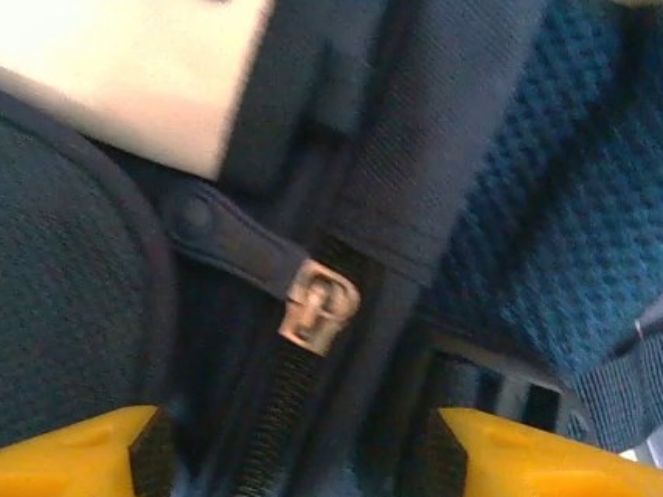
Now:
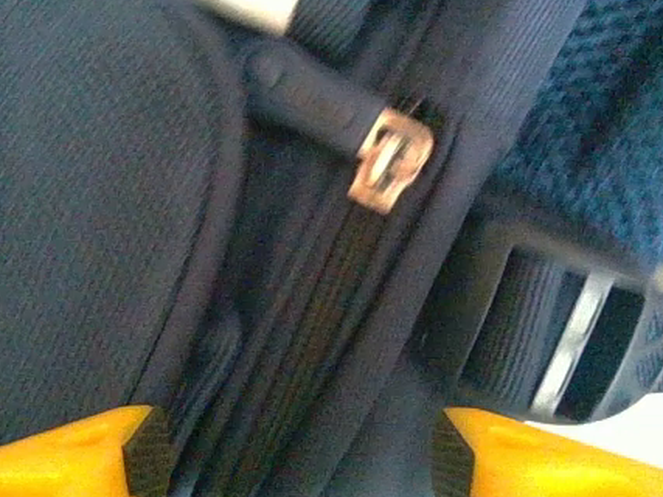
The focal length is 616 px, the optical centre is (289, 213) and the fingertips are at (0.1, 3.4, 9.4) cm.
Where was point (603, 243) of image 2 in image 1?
[525, 355]
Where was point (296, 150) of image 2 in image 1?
[229, 289]
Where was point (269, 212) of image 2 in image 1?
[209, 340]
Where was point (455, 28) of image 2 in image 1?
[369, 180]
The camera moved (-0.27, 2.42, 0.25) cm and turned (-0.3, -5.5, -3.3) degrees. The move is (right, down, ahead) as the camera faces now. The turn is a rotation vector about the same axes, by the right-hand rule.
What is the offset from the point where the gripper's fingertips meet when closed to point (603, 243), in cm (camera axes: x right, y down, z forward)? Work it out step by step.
Same point in image 1: (525, 355)
Lens distortion: small
Without the rotation = (525, 355) rotated by (0.3, 5.5, 3.3) degrees = (586, 373)
Disparity in y = 373 - 243 = 130 px
Pixels from centre = 373 - 213 = 160 px
Depth = (focal length · move down - pixels from centre · move ahead) / disparity = (616 · 2.42 - 160 · 0.25) / 130 = (1490.72 - 40) / 130 = 1450.72 / 130 = 11.2 cm
Right of the camera = (x - centre x) · depth / focal length = (603 - 289) · 11.2 / 616 = 5.7 cm
Down from the camera = (y - centre y) · depth / focal length = (243 - 213) · 11.2 / 616 = 0.5 cm
Offset = (right, down, depth) - fingertips = (5.7, 0.5, 11.2) - (0.1, 3.4, 9.4) = (5.6, -2.9, 1.8) cm
Would closing now pinch that exact spot? no
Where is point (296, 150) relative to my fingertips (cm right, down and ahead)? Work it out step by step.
Same point in image 1: (229, 289)
Lens distortion: small
Without the rotation = (229, 289) rotated by (0.3, 5.5, 3.3) degrees = (284, 283)
Disparity in y = 283 - 150 = 133 px
Pixels from centre = 283 - 213 = 70 px
Depth = (focal length · move down - pixels from centre · move ahead) / disparity = (616 · 2.42 - 70 · 0.25) / 133 = (1490.72 - 17.5) / 133 = 1473.22 / 133 = 11.1 cm
Right of the camera = (x - centre x) · depth / focal length = (296 - 289) · 11.1 / 616 = 0.1 cm
Down from the camera = (y - centre y) · depth / focal length = (150 - 213) · 11.1 / 616 = -1.1 cm
Offset = (right, down, depth) - fingertips = (0.1, -1.1, 11.1) - (0.1, 3.4, 9.4) = (0.0, -4.5, 1.7) cm
Would closing now pinch that exact spot? no
